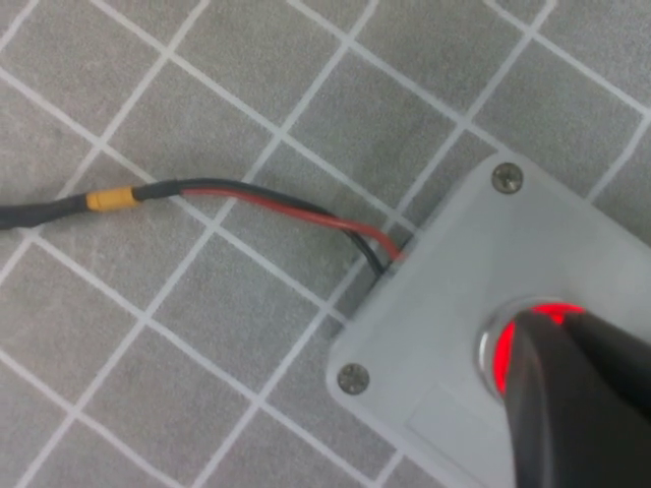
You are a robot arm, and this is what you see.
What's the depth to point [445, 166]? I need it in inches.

~8.4 in

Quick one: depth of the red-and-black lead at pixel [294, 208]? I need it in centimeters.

~21.3 cm

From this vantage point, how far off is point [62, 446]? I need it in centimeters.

~21.8 cm

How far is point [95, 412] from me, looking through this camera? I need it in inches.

~8.6 in

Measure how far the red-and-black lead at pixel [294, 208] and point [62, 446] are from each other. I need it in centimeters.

~11.7 cm

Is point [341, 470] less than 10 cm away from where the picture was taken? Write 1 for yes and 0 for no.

0

